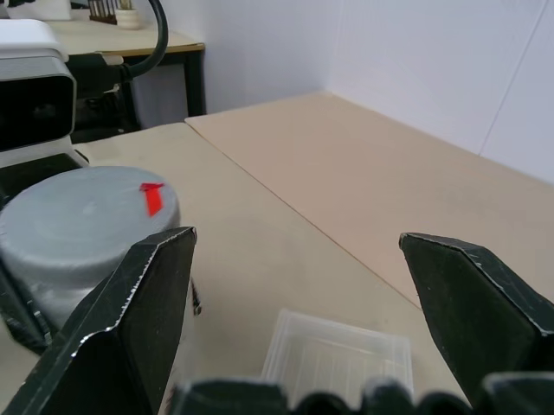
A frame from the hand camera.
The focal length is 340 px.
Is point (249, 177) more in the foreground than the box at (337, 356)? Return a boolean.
false

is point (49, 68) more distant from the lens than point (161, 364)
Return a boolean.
true

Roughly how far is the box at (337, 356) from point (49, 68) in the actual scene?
Roughly 264 millimetres in a straight line.

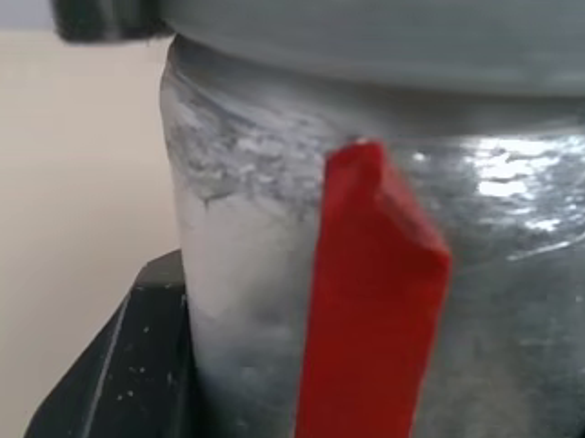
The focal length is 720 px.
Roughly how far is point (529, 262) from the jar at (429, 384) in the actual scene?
Roughly 13 millimetres in a straight line.

